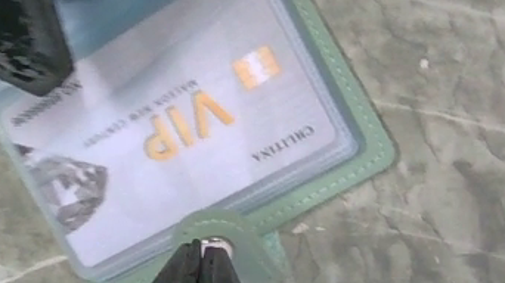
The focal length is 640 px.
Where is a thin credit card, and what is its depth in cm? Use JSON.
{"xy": [189, 117], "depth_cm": 17.9}
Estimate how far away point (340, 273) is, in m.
0.19
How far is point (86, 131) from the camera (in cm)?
18.6
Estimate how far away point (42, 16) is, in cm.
13.7
